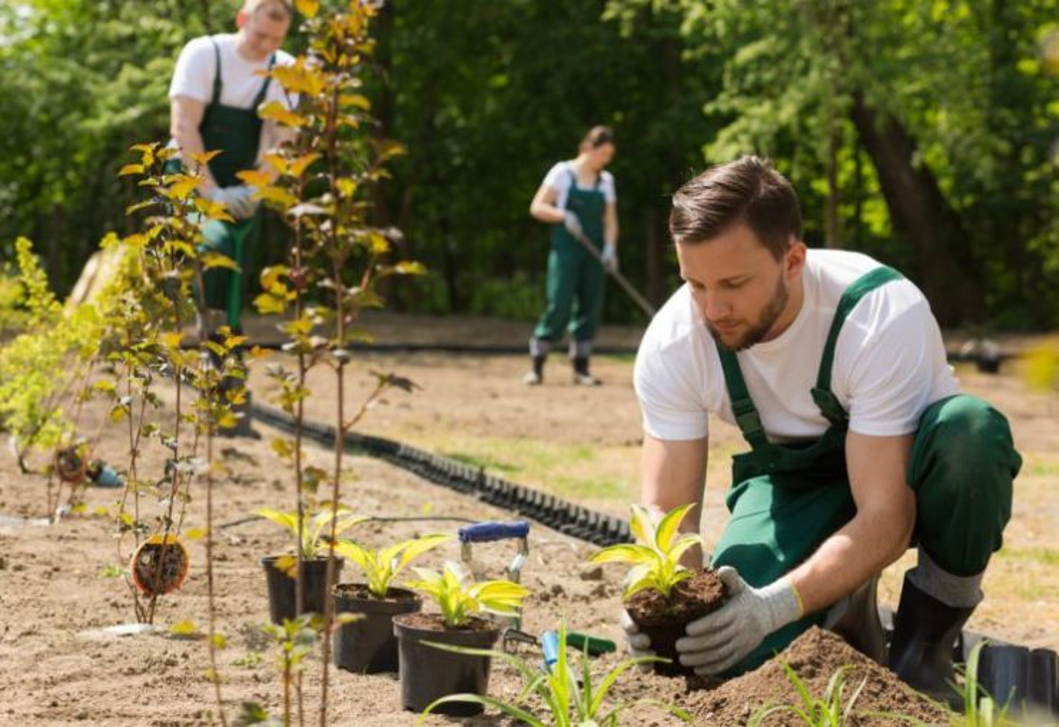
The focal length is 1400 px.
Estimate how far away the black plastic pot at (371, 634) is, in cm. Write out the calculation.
Edge pixels: (363, 584), (363, 675)
True span parallel to the image plane ≈ 20.6 cm
Apparent span = 675 - 584 = 91 px
Distance from the camera = focal length × true span / apparent span = 1400 × 20.6 / 91 = 316.9 cm
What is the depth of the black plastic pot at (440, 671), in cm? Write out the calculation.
Edge pixels: (394, 633), (498, 633)
True span parallel to the image plane ≈ 20.9 cm
Apparent span = 498 - 394 = 104 px
Distance from the camera = focal length × true span / apparent span = 1400 × 20.9 / 104 = 281.3 cm
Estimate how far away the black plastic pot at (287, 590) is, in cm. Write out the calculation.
Edge pixels: (261, 565), (342, 565)
True span parallel to the image plane ≈ 19.6 cm
Apparent span = 342 - 261 = 81 px
Distance from the camera = focal length × true span / apparent span = 1400 × 19.6 / 81 = 338.8 cm
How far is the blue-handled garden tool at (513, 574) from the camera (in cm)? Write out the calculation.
Edge pixels: (503, 520), (503, 632)
True span parallel to the image plane ≈ 27.1 cm
Apparent span = 632 - 520 = 112 px
Distance from the camera = focal length × true span / apparent span = 1400 × 27.1 / 112 = 338.8 cm
